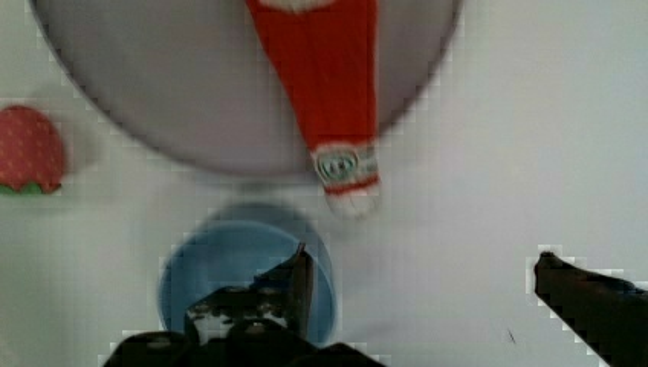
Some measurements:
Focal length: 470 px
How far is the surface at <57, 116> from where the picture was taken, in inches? I'd say 13 inches.
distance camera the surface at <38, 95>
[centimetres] Close to 32 centimetres.
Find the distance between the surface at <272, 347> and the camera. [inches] Approximately 4 inches.
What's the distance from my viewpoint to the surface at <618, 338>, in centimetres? I'd estimate 13 centimetres.
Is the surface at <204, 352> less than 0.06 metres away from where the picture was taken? no
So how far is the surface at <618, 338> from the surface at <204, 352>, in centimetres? Approximately 11 centimetres.
